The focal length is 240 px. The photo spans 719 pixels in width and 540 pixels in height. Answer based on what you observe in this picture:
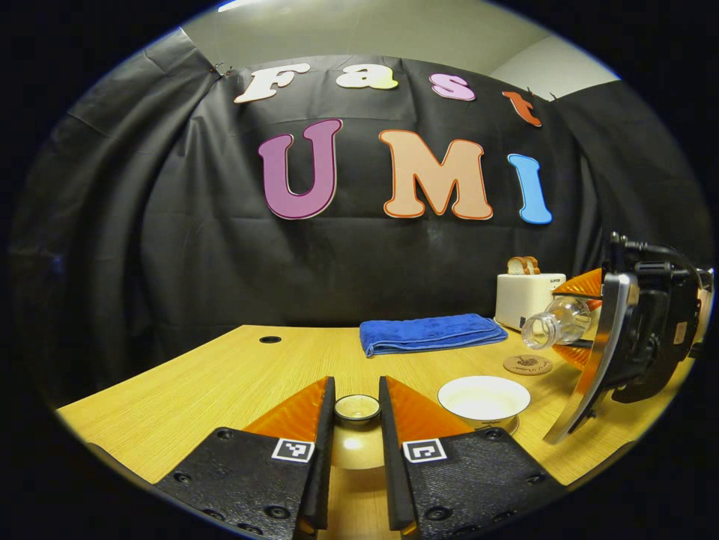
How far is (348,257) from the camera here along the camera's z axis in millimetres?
629

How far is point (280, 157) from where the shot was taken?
1.902ft

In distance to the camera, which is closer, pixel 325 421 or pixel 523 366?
pixel 325 421

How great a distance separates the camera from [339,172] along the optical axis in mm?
603

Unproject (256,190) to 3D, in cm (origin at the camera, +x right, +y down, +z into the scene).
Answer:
(-29.2, -25.9, 60.4)

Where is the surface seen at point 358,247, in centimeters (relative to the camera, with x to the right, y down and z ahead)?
(-0.3, -6.6, 62.6)

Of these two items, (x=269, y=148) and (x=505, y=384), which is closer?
(x=505, y=384)

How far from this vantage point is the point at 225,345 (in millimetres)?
428

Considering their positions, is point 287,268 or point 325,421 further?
point 287,268

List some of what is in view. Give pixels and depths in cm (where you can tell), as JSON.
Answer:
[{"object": "round coaster", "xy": [528, 364], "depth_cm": 28.5}, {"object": "white teacup", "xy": [484, 397]}, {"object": "white toaster", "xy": [527, 298], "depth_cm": 44.8}, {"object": "wooden table", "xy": [216, 382], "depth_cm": 25.5}, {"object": "clear water bottle", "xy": [553, 324]}, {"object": "teacup lid", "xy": [356, 409], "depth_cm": 10.5}]

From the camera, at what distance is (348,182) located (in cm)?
60.6

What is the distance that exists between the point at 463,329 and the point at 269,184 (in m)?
0.66

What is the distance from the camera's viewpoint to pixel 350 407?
10.7 cm

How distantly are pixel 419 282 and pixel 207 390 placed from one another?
0.56 meters

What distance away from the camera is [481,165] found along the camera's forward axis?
608 millimetres

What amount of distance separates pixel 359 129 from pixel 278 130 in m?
0.24

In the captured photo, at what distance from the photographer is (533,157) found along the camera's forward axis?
1.953 feet

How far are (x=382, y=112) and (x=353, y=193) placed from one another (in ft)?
1.13
